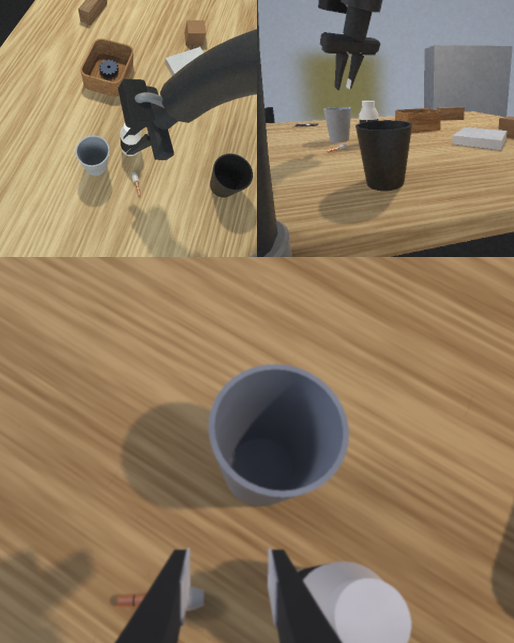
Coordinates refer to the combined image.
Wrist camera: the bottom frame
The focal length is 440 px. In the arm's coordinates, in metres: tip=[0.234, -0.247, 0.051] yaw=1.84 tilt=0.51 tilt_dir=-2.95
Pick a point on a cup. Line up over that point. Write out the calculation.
Cup: pixel (276, 433)
Where the gripper would land: (219, 577)
Gap right in the image ≈ 0.036 m
Gap up in the image ≈ 0.090 m
Image right, in the arm's axes = (cos(yaw), sin(yaw)) = (cos(1.84), sin(1.84)) = (-0.266, 0.964)
Image up, in the arm's axes = (-sin(yaw), cos(yaw)) = (-0.964, -0.266)
Move = gap right × image right + gap up × image up = 0.036 × (-0.266, 0.964) + 0.090 × (-0.964, -0.266) = (-0.096, 0.011) m
Goal = tip + move = (0.234, -0.247) + (-0.096, 0.011) = (0.138, -0.236) m
Distance to move = √((-0.096)² + 0.011²) = 0.097 m
Lined up already (within 0.02 m)? 0.097 ≥ 0.02, so no
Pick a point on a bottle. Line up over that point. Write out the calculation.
Bottle: pixel (360, 611)
Where the gripper would land: (219, 577)
Gap right in the image ≈ 0.053 m
Gap up in the image ≈ -0.015 m
Image right, in the arm's axes = (cos(yaw), sin(yaw)) = (cos(1.84), sin(1.84)) = (-0.266, 0.964)
Image up, in the arm's axes = (-sin(yaw), cos(yaw)) = (-0.964, -0.266)
Move = gap right × image right + gap up × image up = 0.053 × (-0.266, 0.964) + (-0.015) × (-0.964, -0.266) = (0.000, 0.055) m
Goal = tip + move = (0.234, -0.247) + (0.000, 0.055) = (0.234, -0.192) m
Distance to move = √(0.000² + 0.055²) = 0.055 m
Lined up already (within 0.02 m)? 0.055 ≥ 0.02, so no
